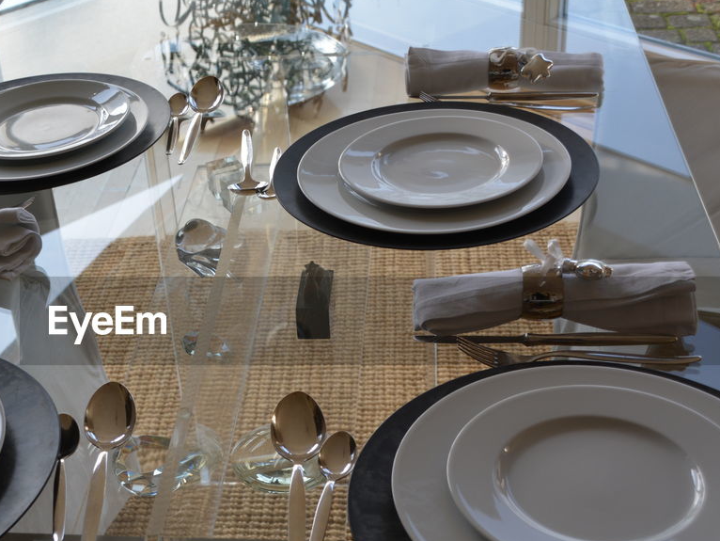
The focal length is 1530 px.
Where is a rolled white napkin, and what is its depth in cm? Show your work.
Location: (582, 300)
Opposite edges: (414, 302), (693, 297)
Span in the image = √((693 − 414)² + (302 − 297)²) = 279 px
Actual span ≈ 22.9 cm
Depth = focal length × actual span / span in the image = 1530 × 22.9 / 279 = 125.6 cm
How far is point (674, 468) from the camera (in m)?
1.04
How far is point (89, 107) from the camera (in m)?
1.69
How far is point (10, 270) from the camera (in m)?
1.44
